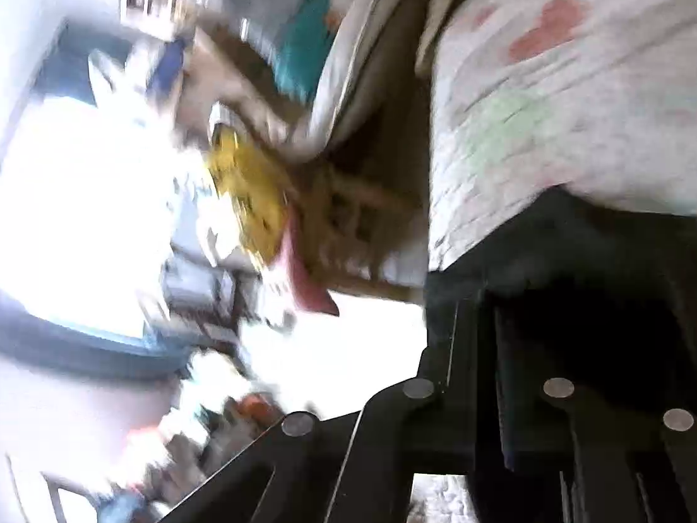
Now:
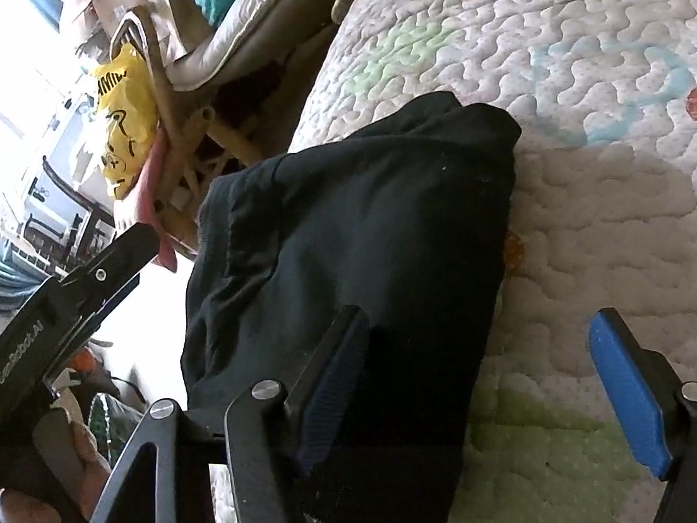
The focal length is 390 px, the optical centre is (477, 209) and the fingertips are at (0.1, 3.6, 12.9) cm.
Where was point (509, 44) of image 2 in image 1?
[599, 111]
